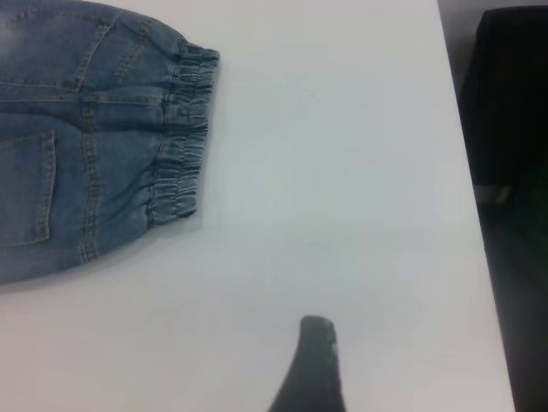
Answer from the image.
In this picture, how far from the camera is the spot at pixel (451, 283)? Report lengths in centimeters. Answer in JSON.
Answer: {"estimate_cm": 44.7}
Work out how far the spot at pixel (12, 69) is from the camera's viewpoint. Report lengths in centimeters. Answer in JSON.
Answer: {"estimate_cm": 54.0}
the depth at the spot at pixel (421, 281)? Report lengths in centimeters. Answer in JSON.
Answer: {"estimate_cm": 44.7}
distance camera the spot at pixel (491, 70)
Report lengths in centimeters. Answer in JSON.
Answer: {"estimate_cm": 80.9}
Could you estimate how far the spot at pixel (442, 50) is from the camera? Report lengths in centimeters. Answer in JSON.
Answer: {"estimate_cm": 61.0}
